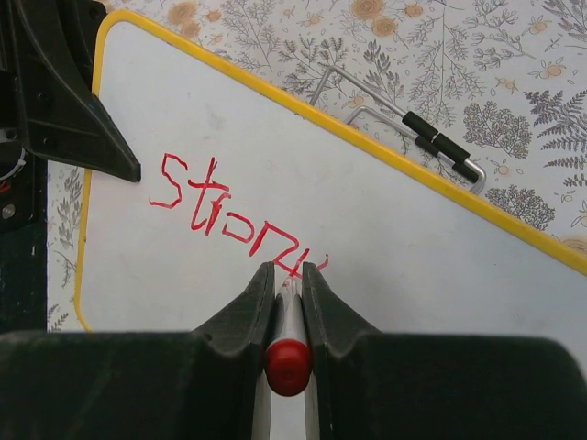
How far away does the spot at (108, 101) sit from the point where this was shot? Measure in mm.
That's 227 millimeters.
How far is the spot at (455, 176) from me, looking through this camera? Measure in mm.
Its depth is about 345 millimeters.
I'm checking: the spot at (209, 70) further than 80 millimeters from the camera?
yes
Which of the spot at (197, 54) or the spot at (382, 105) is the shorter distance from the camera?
The spot at (197, 54) is closer.
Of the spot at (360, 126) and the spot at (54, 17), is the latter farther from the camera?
no
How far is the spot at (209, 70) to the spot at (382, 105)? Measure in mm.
Roughly 250 millimeters.
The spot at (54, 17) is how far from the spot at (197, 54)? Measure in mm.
Approximately 105 millimeters.
